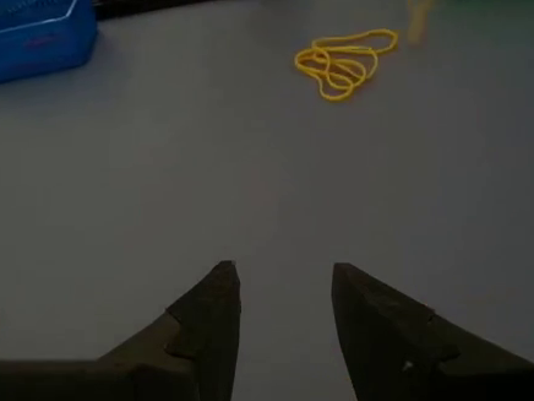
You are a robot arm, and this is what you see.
| the blue basket at [18, 34] approach depth from fingertips | 0.335m |
| shift to point the jaws at the blue basket at [18, 34] | 0.248m to the left / 0.091m up |
